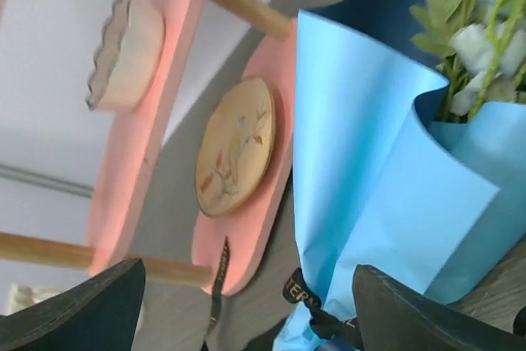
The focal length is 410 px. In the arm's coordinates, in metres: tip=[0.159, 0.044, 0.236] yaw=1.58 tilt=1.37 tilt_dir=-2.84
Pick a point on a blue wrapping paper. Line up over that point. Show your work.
Blue wrapping paper: pixel (419, 198)
Spot straight below the gripper: (516, 320)
Offset right in the picture ≈ 0.011 m, after correcting for the viewing angle (in raw pixels, the point is left of the landing spot)
Offset up in the picture ≈ 0.055 m
Picture right, in the arm's axes = (cos(yaw), sin(yaw)) = (cos(1.58), sin(1.58)) = (-0.009, 1.000)
Picture up, in the arm's axes = (-sin(yaw), cos(yaw)) = (-1.000, -0.009)
Move = offset right · picture right + offset up · picture up = 0.011 · (-0.009, 1.000) + 0.055 · (-1.000, -0.009) = (-0.055, 0.011) m
Goal = tip + move = (0.159, 0.044) + (-0.055, 0.011) = (0.104, 0.055) m
Length of the move = √((-0.055)² + 0.011²) = 0.056 m
Lined up to begin with (within 0.02 m)? 0.056 ≥ 0.02, so no
